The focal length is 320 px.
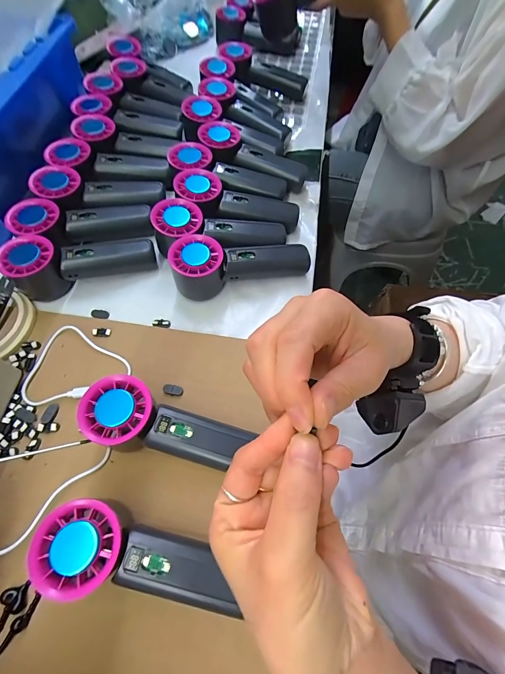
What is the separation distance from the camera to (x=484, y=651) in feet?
0.576

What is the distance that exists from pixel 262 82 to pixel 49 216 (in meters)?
0.430

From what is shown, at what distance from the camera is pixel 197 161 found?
1.339ft

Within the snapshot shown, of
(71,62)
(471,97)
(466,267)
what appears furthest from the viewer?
(466,267)

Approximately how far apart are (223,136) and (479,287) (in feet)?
3.959

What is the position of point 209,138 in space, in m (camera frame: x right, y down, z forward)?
(-0.058, -0.266, 0.426)

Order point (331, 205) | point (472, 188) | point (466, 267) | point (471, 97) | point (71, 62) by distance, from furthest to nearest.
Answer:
point (466, 267) → point (331, 205) → point (472, 188) → point (71, 62) → point (471, 97)

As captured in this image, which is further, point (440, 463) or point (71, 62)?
point (71, 62)

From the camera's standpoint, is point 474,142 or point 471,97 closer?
point 471,97

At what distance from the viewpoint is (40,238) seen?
34.8 cm

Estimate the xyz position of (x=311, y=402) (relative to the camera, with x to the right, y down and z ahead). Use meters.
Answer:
(0.026, 0.029, 0.140)

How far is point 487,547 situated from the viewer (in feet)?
0.640

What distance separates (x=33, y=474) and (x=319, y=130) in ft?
1.923

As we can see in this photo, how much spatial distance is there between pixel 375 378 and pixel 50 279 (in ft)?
1.173

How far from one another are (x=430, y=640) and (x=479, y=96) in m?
0.604

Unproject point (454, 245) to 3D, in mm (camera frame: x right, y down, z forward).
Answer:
(837, -379, 1316)

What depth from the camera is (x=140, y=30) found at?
0.597m

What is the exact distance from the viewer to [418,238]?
730 mm

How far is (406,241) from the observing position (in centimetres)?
74.1

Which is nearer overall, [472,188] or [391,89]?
[391,89]

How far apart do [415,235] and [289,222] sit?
461 millimetres

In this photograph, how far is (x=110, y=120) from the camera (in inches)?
17.53

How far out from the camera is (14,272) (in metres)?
0.328
